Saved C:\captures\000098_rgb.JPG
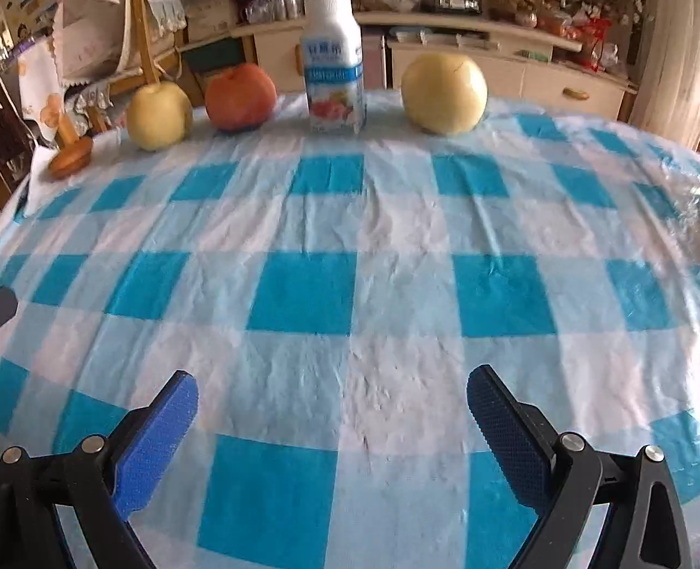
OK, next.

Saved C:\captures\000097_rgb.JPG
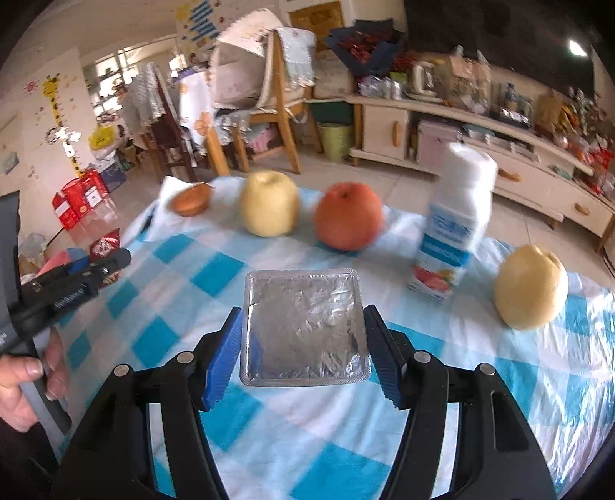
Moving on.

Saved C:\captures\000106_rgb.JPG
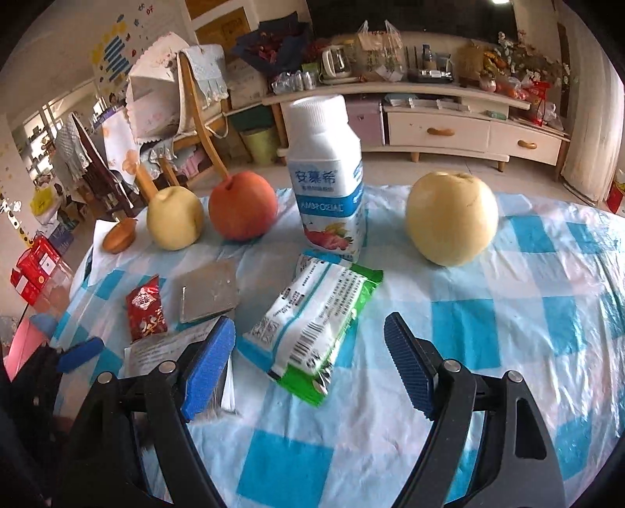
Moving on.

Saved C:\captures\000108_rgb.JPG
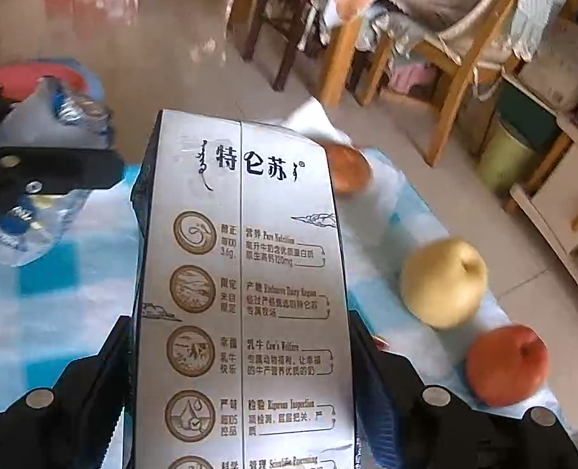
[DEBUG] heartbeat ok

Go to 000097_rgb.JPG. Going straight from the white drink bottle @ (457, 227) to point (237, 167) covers 1.70 m.
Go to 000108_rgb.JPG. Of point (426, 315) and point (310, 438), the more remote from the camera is point (426, 315).
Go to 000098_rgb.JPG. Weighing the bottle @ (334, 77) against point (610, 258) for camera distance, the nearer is point (610, 258).
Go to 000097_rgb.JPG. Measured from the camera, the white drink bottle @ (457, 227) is 0.14 m away.
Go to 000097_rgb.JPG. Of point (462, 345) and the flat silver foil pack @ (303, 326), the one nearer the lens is the flat silver foil pack @ (303, 326).
